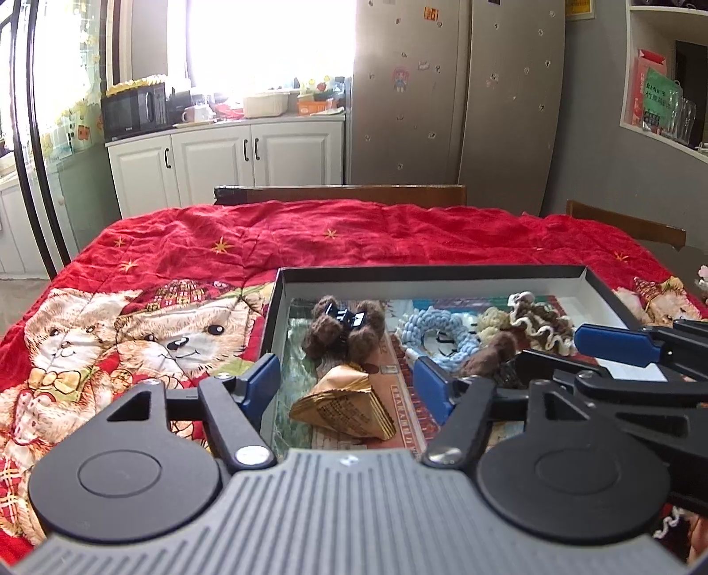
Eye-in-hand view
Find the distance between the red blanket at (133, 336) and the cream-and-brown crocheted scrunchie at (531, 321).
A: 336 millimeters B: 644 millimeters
A
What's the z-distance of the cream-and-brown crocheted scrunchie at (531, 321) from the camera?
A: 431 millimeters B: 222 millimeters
B
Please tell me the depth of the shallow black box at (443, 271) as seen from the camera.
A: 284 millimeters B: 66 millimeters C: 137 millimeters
A
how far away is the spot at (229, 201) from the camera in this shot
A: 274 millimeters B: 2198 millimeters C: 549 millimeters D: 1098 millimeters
C
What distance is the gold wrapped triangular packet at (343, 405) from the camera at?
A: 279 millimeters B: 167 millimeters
B
